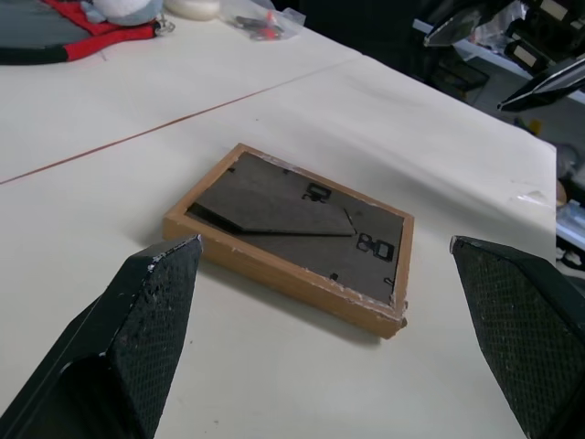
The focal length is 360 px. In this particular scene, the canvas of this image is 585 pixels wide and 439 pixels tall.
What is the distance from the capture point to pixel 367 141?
43.5 centimetres

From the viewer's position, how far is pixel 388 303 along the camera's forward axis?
0.221m

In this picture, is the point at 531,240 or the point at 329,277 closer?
the point at 329,277

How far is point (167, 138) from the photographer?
0.321 metres

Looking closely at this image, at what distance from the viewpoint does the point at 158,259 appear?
2.92 inches

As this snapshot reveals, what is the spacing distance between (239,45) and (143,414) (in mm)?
585

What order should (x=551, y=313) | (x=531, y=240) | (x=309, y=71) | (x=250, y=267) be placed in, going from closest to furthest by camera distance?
(x=551, y=313)
(x=250, y=267)
(x=531, y=240)
(x=309, y=71)

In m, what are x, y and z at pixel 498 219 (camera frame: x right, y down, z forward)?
(0.223, 0.001, 0.390)

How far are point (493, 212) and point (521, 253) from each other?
36.3 centimetres

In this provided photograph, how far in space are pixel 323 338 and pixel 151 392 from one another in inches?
6.29

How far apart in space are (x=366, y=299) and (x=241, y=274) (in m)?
0.079

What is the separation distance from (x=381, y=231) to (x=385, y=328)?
0.079 metres

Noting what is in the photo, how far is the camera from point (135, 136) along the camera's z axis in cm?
31.0

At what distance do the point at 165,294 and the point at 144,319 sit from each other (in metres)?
0.010

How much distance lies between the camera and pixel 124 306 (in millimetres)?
62

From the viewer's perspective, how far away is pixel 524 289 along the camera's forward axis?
0.232 feet

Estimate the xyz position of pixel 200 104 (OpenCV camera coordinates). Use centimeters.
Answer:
(-9.8, -12.2, 38.3)

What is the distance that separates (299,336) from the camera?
21.2cm

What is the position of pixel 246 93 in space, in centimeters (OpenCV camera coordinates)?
(-5.6, -15.1, 43.4)

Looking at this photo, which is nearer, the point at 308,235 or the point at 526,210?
the point at 308,235

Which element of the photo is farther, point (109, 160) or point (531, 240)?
point (531, 240)

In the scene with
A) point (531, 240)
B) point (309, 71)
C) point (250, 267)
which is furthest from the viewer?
point (309, 71)

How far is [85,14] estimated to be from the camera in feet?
1.427
